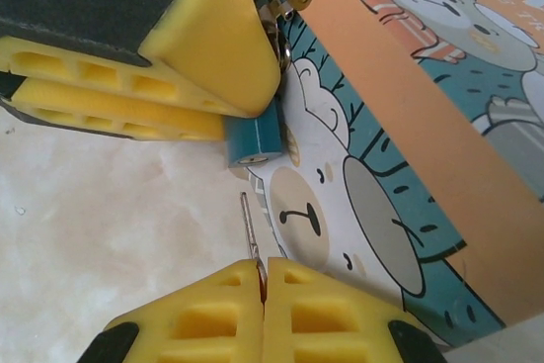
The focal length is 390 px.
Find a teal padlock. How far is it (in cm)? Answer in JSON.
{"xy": [255, 140], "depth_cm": 10.6}
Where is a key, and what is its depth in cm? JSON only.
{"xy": [250, 229], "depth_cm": 18.1}
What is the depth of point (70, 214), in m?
0.197
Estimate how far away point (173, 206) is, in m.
0.193
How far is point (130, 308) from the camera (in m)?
0.168
